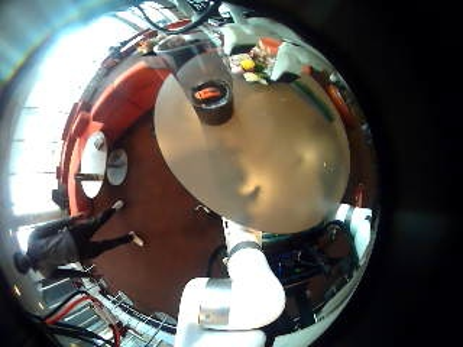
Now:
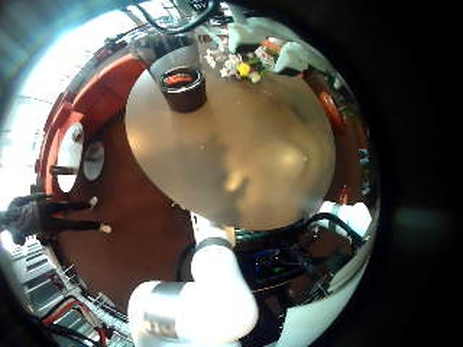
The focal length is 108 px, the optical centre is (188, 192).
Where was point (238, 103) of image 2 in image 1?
[261, 113]
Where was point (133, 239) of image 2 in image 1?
[157, 240]
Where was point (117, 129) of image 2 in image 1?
[139, 136]
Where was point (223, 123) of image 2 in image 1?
[250, 134]
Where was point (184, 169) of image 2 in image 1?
[217, 179]
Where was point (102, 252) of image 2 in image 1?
[125, 252]
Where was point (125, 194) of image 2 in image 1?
[149, 198]
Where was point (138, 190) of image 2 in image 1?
[162, 193]
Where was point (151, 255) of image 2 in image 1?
[174, 256]
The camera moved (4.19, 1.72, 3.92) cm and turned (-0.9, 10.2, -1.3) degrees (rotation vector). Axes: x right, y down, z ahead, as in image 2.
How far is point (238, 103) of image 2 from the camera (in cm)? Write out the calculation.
Match in image 1: (261, 113)
Lens distortion: too large to triangulate
Depth by eye ≈ 24.5 cm
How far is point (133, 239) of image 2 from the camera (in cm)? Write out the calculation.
Match in image 1: (157, 240)
Lens distortion: too large to triangulate
Depth by eye ≈ 134.1 cm
